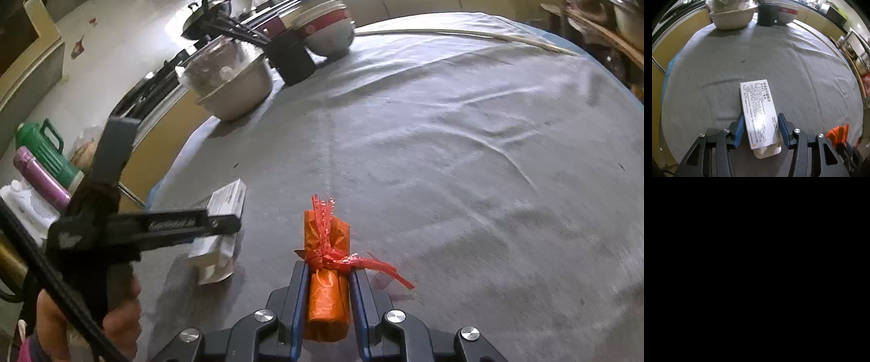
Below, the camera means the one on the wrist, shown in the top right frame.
### Find the true width of the white medicine box at [759, 115]. Use cm. Roughly is fine.
4 cm

### What is the distance between the camera and the white medicine box at [759, 115]? Use cm. Roughly is fine.
11 cm

